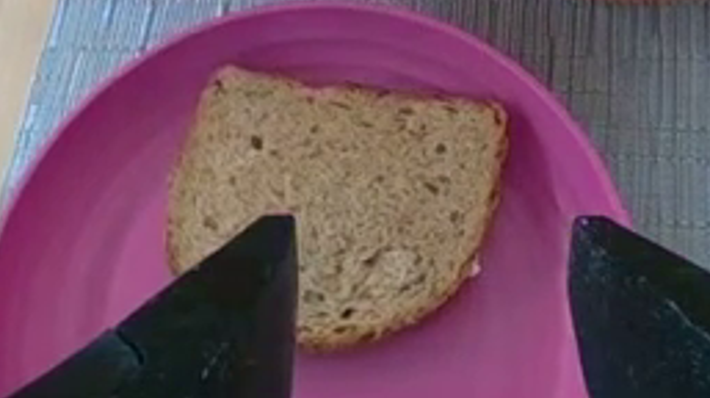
Has the point at x=592, y=272 got more than 4 cm of space between it and the camera?
Options: Yes | No
Answer:
Yes
Checking: how far is the point at x=106, y=114 from my camera right now?
Options: 17.7 cm | 46.5 cm | 75.3 cm | 28.7 cm
Answer:
28.7 cm
What distance is there between the point at x=512, y=388 and the point at x=432, y=261?
Options: 2.4 cm | 4.1 cm
Answer:
4.1 cm
From the camera, how far is the point at x=512, y=388?
Options: 25.5 cm | 40.7 cm
Answer:
25.5 cm
the depth at the point at x=515, y=250?
Options: 26.5 cm | 13.9 cm | 7.3 cm
Answer:
26.5 cm
